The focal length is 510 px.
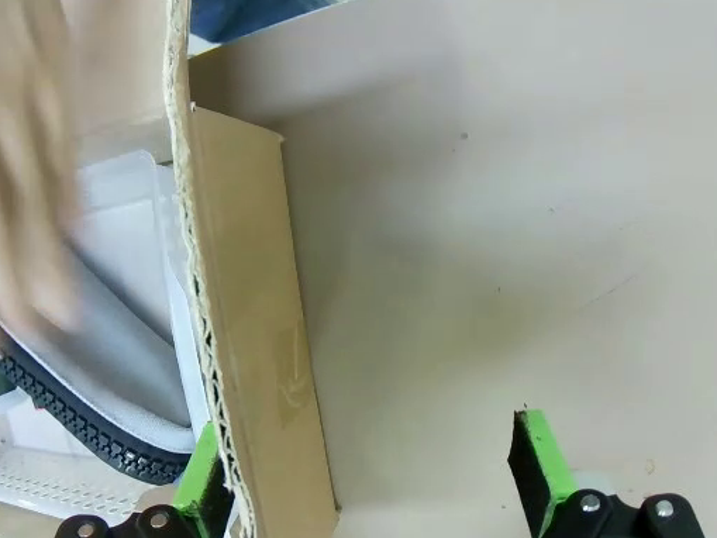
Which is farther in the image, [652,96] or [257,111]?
[257,111]

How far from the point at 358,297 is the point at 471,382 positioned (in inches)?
3.21

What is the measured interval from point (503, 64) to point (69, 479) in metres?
0.436

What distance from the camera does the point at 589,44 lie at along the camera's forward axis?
0.809 ft

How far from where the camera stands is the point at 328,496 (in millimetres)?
304

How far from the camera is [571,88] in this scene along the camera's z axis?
0.828ft

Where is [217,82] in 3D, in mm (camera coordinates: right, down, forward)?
(-88, -117, 296)

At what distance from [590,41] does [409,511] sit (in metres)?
0.306

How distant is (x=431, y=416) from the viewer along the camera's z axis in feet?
0.957

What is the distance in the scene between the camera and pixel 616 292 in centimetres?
26.0

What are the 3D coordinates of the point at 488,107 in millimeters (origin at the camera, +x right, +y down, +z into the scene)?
(71, -89, 264)

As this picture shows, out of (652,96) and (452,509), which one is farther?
(452,509)

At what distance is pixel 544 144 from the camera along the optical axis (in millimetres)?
260

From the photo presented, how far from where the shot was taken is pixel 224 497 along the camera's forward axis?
117 millimetres

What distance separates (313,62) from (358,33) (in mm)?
32

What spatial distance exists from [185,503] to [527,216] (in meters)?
0.225

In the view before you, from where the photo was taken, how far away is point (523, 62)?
0.256m

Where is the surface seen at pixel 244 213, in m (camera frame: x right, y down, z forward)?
(-0.054, -0.027, 0.237)

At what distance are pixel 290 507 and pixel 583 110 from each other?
0.867 ft

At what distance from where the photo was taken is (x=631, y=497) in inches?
10.62
